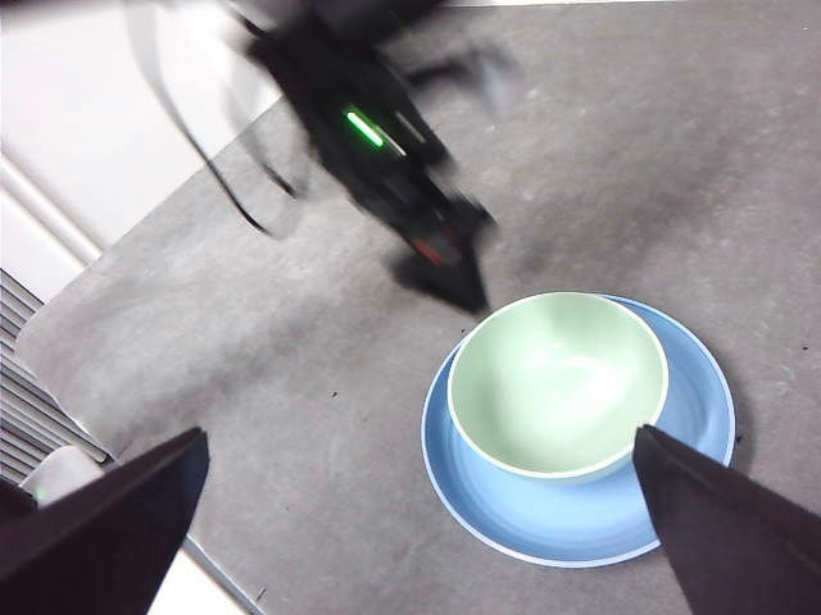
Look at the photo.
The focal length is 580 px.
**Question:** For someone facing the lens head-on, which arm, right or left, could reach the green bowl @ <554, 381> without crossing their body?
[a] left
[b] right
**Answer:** a

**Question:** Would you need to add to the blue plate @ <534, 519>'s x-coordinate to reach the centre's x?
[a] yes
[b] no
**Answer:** b

